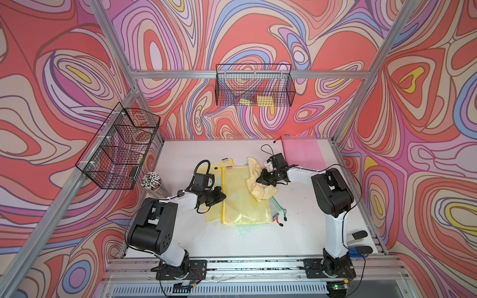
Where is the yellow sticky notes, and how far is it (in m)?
(262, 101), 0.845 m
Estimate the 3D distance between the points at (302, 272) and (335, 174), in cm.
45.2
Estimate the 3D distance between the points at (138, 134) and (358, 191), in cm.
121.4
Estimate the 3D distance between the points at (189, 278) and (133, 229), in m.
0.40
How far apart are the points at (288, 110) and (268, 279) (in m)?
0.88
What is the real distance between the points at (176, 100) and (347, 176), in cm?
108.7
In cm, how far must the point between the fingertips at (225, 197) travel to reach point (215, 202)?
10.0
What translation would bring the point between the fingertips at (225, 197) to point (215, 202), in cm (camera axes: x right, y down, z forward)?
-4.1, 0.1, -9.4
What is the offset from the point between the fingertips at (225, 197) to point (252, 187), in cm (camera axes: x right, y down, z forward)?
14.0, -4.2, 3.7
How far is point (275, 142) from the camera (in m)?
1.21
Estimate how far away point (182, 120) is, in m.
1.15
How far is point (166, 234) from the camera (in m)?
0.47
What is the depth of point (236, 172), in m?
1.05
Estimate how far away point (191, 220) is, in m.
0.89
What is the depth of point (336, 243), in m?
0.62
